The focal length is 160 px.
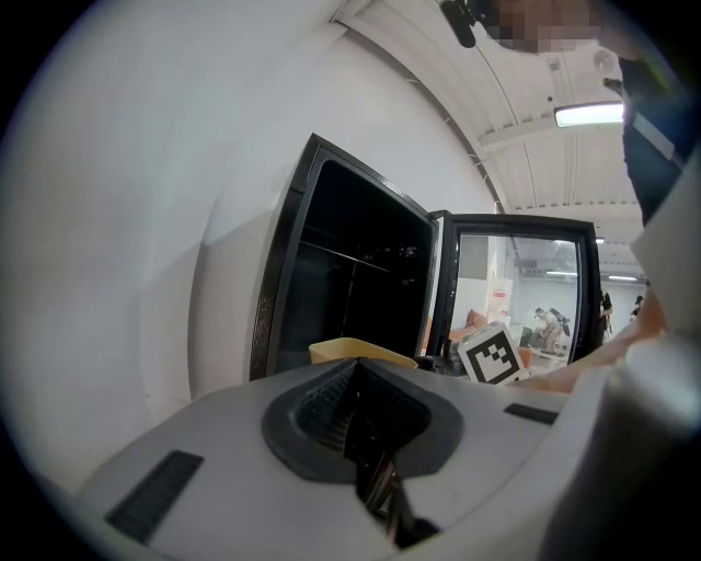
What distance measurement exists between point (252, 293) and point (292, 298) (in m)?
0.133

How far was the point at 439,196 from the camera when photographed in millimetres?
1095

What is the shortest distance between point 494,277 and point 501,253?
61.7cm

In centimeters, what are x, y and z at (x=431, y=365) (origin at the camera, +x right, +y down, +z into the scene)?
(12.2, 13.7, 22.9)

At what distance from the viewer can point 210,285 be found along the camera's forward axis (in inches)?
16.23

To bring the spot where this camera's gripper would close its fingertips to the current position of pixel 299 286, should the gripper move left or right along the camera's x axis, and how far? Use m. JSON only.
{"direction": "left", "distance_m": 0.185}

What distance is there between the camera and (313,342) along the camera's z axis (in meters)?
0.562

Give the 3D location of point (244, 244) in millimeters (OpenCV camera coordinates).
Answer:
(-346, -108, 468)

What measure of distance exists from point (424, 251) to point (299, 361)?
1.754 ft

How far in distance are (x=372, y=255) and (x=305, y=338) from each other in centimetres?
36.2

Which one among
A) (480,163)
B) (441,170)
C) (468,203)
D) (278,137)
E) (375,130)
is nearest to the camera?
(278,137)

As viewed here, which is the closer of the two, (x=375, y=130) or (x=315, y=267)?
(x=315, y=267)

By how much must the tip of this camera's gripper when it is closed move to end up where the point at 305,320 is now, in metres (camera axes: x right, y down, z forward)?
(-0.172, 0.090, 0.433)

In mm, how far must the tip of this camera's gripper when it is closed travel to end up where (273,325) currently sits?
137

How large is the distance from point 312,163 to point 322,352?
1.028ft

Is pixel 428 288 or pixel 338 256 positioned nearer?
pixel 428 288

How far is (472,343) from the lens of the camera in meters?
0.158

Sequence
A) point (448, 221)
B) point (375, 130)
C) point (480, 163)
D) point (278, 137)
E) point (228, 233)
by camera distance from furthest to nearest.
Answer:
point (480, 163)
point (375, 130)
point (278, 137)
point (228, 233)
point (448, 221)

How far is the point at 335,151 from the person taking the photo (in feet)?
0.802

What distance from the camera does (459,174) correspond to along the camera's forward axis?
4.458 ft

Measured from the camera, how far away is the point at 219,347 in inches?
16.48

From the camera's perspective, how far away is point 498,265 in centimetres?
217.5

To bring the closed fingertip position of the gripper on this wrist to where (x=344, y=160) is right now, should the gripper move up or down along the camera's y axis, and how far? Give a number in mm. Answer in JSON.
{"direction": "up", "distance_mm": 261}

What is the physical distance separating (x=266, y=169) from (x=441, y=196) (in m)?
1.201

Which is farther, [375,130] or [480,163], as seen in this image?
[480,163]

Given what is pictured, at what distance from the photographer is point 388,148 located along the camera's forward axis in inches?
31.51

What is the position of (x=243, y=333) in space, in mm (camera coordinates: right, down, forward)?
(-354, 178, 464)
